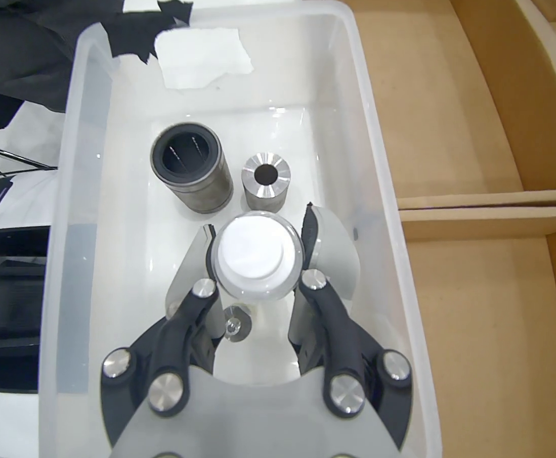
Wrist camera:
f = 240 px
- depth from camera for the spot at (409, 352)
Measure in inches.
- about 5 inches
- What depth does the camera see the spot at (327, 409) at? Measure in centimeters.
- about 6 centimeters
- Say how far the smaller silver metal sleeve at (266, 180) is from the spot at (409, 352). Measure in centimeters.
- about 15 centimeters
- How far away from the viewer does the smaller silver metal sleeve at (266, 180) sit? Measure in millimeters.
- about 193 millimeters
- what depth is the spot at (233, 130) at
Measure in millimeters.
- about 249 millimeters
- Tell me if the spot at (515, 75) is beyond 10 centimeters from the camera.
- yes
